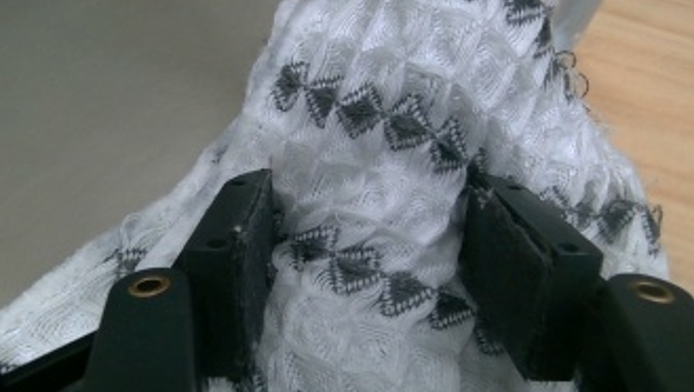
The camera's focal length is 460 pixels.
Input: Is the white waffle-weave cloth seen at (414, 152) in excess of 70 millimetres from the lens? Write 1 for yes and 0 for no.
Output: 1
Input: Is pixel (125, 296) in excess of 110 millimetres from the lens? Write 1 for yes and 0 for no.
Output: 0
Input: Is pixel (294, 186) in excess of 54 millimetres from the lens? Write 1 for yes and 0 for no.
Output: 1
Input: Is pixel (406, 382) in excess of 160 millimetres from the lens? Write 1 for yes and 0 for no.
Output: 0
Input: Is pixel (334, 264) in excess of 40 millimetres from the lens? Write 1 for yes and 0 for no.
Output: 1
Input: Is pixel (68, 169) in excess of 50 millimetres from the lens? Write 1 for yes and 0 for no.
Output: 1
